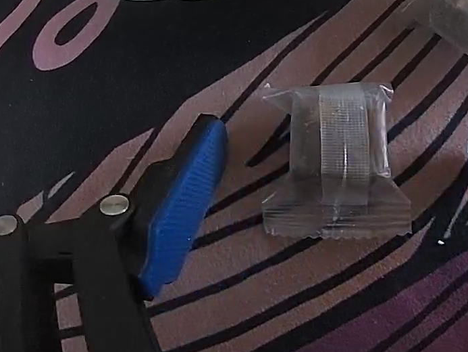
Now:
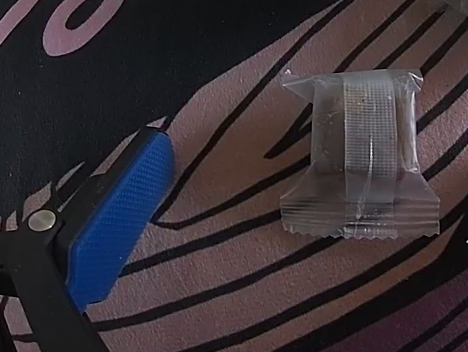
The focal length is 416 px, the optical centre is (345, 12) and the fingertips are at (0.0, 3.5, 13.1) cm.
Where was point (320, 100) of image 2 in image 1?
[298, 111]
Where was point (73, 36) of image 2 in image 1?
[62, 52]
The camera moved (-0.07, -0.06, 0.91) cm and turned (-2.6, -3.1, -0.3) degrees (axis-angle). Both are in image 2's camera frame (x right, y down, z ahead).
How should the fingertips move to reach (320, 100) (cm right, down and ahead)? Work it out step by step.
In image 1: (298, 111)
Lens distortion: small
Corrected for the turn = (298, 111) rotated by (2.6, 3.1, 0.3) degrees = (321, 91)
Shift in y = 91 - 100 = -9 px, too small to triangulate
Estimated depth ≈ 11.0 cm
Right of the camera = (x - centre x) · depth / focal length = (320 - 345) · 11.0 / 416 = -0.7 cm
Down from the camera = (y - centre y) · depth / focal length = (100 - 12) · 11.0 / 416 = 2.3 cm
From the fingertips = (right, down, depth) - fingertips = (-0.7, 2.3, 11.0) - (0.0, 3.5, 13.1) = (-0.7, -1.2, -2.1) cm
If I closed now, would that point be between the fingertips? maybe
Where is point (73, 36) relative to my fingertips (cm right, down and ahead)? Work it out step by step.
In image 1: (62, 52)
Lens distortion: too large to triangulate
Estimated depth ≈ 13.4 cm
Right of the camera ≈ -10.4 cm
Down from the camera ≈ 0.9 cm
From the fingertips = (right, down, depth) - fingertips = (-10.4, 0.9, 13.4) - (0.0, 3.5, 13.1) = (-10.4, -2.6, 0.3) cm
If I closed now, would that point be between the fingertips? no
